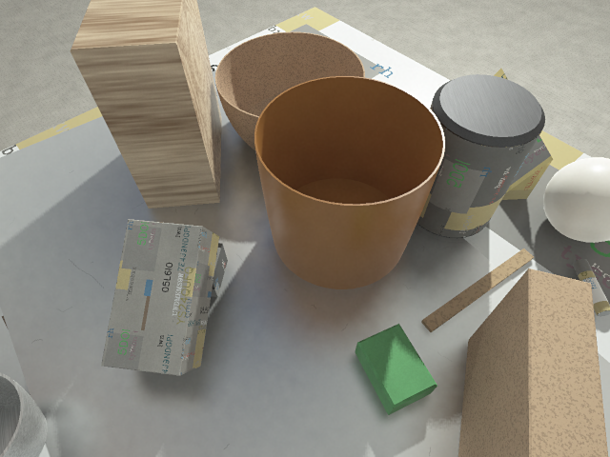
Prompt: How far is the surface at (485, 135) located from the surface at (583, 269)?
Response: 15 centimetres

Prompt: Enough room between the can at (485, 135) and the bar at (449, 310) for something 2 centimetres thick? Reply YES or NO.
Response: YES

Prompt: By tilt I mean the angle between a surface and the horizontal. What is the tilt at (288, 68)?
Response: 73°

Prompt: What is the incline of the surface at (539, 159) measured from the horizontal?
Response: 60°

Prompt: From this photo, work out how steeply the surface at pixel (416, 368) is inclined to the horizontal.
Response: 0°

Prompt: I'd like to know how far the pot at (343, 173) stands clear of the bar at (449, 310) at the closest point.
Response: 4 centimetres

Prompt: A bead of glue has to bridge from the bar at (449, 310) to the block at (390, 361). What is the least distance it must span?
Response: 2 centimetres

